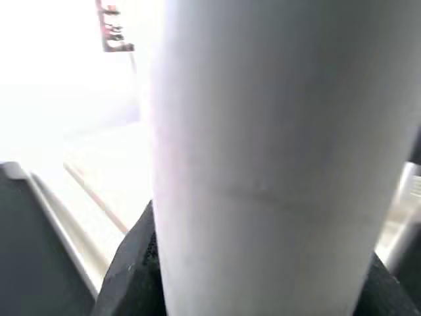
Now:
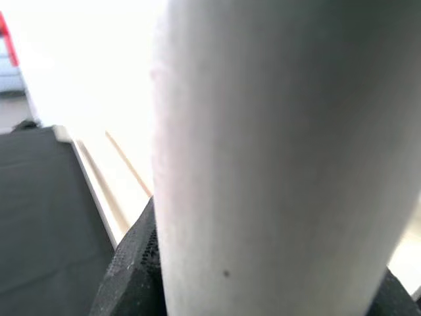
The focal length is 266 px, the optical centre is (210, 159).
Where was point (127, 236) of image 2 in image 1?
on the gripper
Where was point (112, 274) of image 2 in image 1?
on the gripper
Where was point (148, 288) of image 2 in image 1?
on the gripper
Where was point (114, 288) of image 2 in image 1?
on the gripper
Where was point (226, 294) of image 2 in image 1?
out of view
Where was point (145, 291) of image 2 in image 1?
on the gripper
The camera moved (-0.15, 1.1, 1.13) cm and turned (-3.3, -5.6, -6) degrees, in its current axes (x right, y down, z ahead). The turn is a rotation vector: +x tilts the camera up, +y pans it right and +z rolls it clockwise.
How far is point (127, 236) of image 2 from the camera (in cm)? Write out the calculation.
Match in image 1: it moves with the camera, so can't triangulate
Depth ~ 7.2 cm
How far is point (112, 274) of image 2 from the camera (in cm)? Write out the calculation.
Match in image 1: it moves with the camera, so can't triangulate
Depth ~ 6.5 cm
